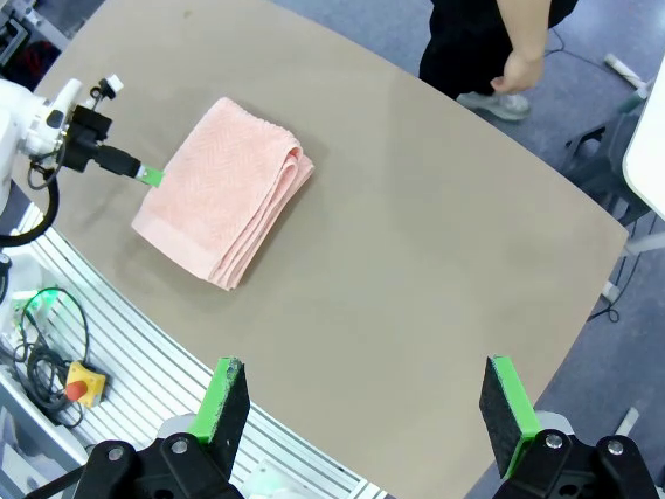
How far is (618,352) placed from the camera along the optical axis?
1.424 metres

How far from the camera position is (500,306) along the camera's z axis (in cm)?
63.1

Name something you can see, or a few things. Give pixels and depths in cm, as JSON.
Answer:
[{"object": "towel", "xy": [222, 193], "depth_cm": 63.0}]

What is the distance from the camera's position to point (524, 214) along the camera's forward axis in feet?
2.119

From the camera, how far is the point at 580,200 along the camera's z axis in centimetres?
64.2

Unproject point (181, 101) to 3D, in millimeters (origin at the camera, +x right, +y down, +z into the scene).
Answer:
(-280, -274, 718)

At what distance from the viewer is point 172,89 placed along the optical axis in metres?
0.723

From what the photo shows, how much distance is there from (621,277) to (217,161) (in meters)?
1.613

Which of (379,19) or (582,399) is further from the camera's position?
(379,19)

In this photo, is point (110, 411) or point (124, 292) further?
point (110, 411)

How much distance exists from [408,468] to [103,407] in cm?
66.8

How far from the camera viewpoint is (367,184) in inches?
26.42

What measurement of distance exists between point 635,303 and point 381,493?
1.387 meters

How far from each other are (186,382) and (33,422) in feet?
1.406

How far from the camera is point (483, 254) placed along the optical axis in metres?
0.643

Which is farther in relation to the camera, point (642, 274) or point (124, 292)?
point (642, 274)

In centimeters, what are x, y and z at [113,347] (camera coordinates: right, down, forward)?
(-47.8, 21.0, 82.1)

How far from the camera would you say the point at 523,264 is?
0.636 metres
